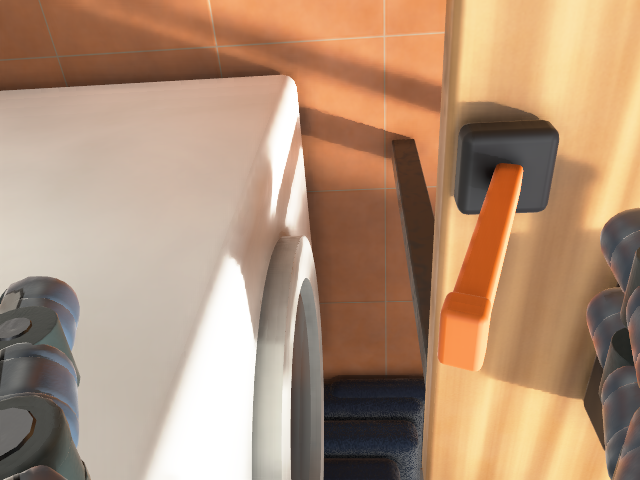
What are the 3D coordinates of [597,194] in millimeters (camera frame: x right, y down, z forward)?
(163, -27, 313)

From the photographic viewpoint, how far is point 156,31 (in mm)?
952

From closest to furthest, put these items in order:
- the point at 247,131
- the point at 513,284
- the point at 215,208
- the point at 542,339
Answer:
the point at 513,284 → the point at 542,339 → the point at 215,208 → the point at 247,131

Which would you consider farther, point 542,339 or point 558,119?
point 542,339

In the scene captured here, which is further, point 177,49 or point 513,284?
point 177,49

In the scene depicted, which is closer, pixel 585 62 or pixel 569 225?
pixel 585 62

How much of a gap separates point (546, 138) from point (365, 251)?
0.915 m

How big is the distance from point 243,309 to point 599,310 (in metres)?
0.401

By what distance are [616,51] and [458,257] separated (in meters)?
0.142

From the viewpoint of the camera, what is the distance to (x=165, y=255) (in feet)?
1.589

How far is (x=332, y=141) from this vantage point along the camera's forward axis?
104.8cm

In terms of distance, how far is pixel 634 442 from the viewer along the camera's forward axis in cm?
6.2

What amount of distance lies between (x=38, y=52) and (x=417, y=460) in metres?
1.204

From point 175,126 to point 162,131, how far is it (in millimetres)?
22

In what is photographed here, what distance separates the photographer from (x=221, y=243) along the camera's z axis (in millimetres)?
497

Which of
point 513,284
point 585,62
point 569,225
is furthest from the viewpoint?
point 513,284

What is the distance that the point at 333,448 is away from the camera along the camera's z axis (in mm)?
1275

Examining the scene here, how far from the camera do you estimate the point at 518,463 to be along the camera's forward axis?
0.453m

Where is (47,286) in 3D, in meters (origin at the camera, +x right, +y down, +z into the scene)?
(-0.058, 0.010, 0.113)

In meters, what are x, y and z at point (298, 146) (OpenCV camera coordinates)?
(-0.039, -0.169, 0.967)

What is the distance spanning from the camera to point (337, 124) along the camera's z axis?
1029mm

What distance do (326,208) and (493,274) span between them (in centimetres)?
93.4

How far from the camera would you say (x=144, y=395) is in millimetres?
346
